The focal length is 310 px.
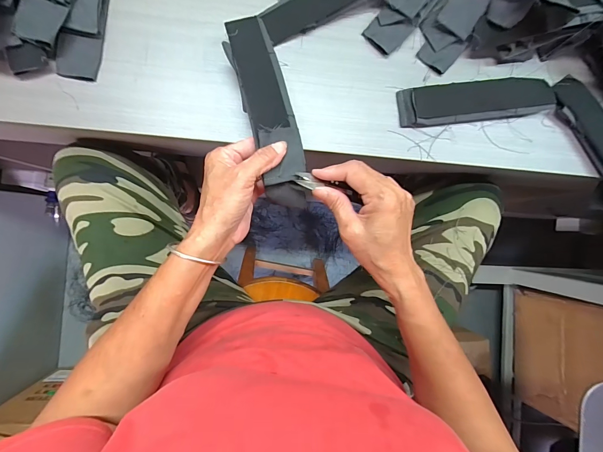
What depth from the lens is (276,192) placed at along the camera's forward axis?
326mm

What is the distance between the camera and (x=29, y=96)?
0.360m

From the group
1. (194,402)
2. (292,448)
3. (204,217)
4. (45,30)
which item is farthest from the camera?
(45,30)

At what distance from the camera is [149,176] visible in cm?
46.9

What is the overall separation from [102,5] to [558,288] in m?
1.189

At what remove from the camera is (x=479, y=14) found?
37.3cm

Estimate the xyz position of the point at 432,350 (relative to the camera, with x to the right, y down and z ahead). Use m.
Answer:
(0.125, 0.118, 0.297)

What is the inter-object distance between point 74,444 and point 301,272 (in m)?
0.769

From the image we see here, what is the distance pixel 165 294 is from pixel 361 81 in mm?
336

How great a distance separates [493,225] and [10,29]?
2.070 ft

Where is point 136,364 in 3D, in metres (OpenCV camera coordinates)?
(-0.145, 0.121, 0.273)

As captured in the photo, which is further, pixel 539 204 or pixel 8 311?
pixel 539 204

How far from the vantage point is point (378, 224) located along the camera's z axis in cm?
27.6

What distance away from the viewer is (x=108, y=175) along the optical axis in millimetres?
407

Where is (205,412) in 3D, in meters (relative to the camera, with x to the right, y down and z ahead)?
(-0.064, 0.125, 0.209)

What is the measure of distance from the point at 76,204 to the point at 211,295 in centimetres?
20.8

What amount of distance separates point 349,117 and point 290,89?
81 mm

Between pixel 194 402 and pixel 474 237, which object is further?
pixel 474 237

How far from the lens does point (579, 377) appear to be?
2.790ft

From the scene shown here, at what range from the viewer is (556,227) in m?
1.055

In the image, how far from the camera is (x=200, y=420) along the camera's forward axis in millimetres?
203

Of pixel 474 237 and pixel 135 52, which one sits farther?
pixel 474 237

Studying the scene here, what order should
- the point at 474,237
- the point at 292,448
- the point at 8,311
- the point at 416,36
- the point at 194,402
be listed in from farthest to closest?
the point at 8,311 → the point at 474,237 → the point at 416,36 → the point at 194,402 → the point at 292,448
